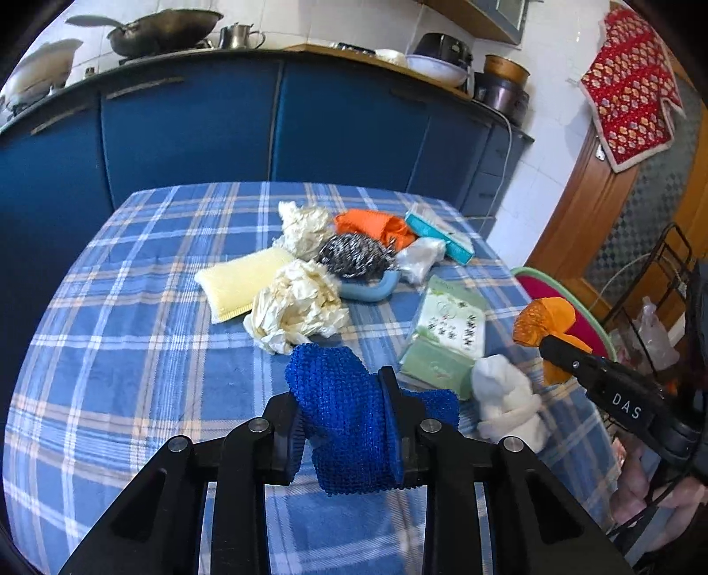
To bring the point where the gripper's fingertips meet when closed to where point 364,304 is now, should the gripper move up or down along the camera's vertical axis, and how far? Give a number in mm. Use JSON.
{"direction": "up", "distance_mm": 33}

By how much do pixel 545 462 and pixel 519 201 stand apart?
1.424 m

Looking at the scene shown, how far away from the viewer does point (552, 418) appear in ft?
0.561

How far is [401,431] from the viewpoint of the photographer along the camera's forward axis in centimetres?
7.7

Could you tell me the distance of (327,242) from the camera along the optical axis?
234 mm

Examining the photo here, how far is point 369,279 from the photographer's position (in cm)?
25.7

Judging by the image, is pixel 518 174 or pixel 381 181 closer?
pixel 381 181

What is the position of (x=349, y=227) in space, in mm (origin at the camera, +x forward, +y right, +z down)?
(278, 2, -78)

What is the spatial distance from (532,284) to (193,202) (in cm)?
55.7

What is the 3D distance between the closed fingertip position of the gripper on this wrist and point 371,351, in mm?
72

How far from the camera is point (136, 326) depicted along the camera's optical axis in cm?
17.1

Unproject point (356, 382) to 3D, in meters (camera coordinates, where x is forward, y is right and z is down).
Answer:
(0.099, 0.003, 0.030)

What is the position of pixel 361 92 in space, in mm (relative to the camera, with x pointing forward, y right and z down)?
(517, 34, -506)

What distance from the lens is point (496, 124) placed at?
0.803 metres

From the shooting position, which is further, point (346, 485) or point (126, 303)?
point (126, 303)

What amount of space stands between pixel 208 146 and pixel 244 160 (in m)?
0.092

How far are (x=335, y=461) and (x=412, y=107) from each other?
82.4 centimetres

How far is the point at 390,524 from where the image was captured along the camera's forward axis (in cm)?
11.3

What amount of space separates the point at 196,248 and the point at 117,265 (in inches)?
3.78

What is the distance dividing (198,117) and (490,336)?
1.980 ft

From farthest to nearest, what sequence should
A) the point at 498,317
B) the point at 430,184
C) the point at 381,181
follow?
the point at 430,184 → the point at 381,181 → the point at 498,317

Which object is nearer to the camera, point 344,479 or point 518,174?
point 344,479

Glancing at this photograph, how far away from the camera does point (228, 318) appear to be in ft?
0.616

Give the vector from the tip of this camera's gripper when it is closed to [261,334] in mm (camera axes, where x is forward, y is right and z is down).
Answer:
(39, -56, -14)

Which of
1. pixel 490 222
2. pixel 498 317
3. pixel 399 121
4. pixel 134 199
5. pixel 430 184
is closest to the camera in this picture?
pixel 498 317

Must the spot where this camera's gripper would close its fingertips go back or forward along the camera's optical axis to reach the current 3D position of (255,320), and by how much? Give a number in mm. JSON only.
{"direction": "forward", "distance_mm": 39}

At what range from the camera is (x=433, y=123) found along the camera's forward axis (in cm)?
68.4
